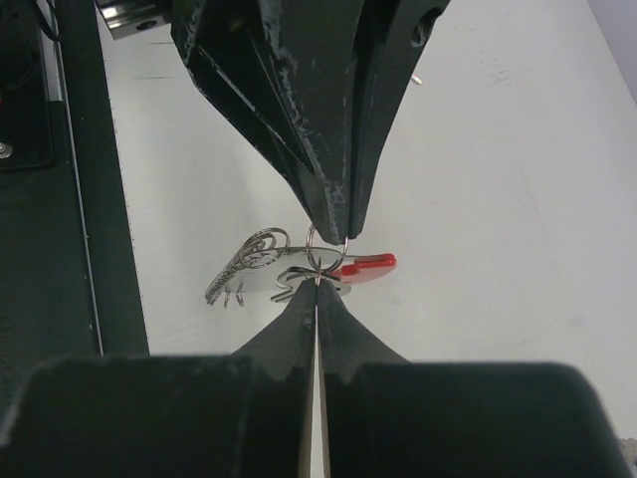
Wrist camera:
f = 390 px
Prompt: Compared to the spot at (342, 412), how much farther from the lens is the spot at (554, 125)? Round it.
Response: 18 inches

Prompt: depth from camera for the spot at (594, 137)
Round it.
Response: 21 inches

Prompt: What is the direct line distance between the spot at (567, 252) and the spot at (121, 250)? Round it.
Response: 19 inches

Prompt: Which of these is closer to the viewer: the spot at (567, 252) or the spot at (221, 328)?
Response: The spot at (221, 328)

Prompt: Quick one: depth of the spot at (121, 250)? Round it.
Response: 13 inches

